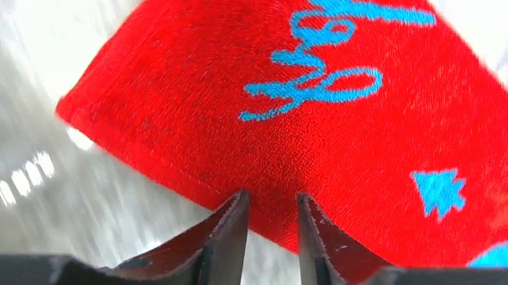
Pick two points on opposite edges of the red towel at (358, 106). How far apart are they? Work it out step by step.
Actual span ≈ 12.6 cm
Opposite edges: (266, 236), (430, 5)
Span in the image = √((430 - 266)² + (236 - 5)²) = 283 px
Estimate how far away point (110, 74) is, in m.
0.12
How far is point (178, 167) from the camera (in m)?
0.14
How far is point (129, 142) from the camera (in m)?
0.13
